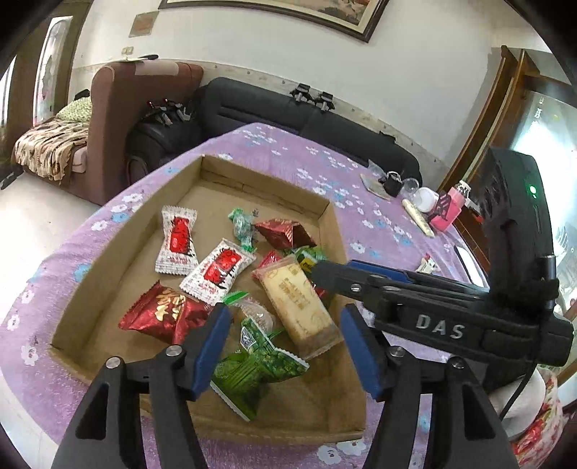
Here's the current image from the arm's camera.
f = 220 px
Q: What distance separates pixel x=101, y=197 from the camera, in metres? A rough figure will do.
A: Looks like 1.00m.
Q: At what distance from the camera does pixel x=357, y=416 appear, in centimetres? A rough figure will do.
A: Roughly 11cm.
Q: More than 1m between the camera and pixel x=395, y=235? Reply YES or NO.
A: NO
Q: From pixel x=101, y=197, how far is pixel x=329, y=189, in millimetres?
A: 1367mm
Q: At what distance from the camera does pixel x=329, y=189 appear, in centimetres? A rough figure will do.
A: Around 44cm.
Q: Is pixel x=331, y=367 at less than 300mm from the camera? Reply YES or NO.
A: YES
